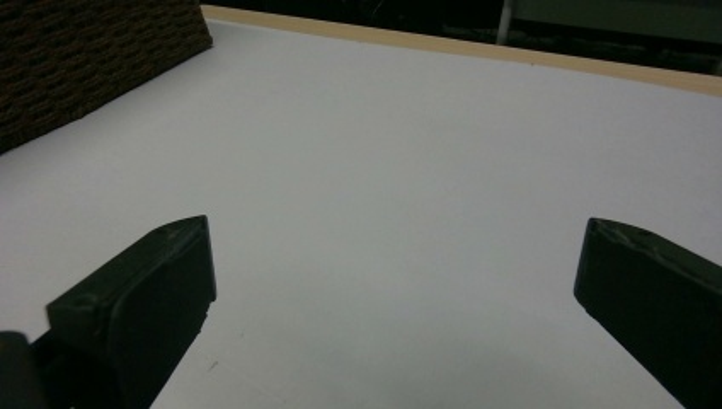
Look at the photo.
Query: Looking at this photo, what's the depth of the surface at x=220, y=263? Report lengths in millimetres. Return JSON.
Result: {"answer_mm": 228}
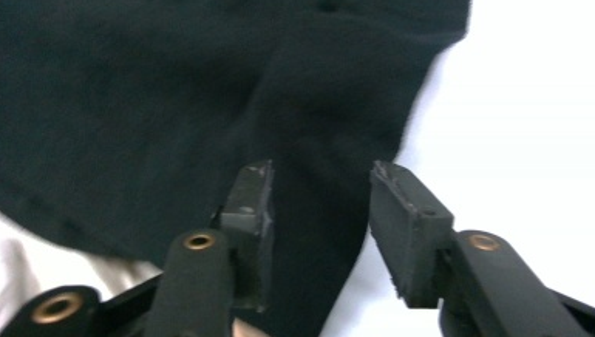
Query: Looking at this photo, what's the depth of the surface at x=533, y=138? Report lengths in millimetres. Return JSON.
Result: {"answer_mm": 147}
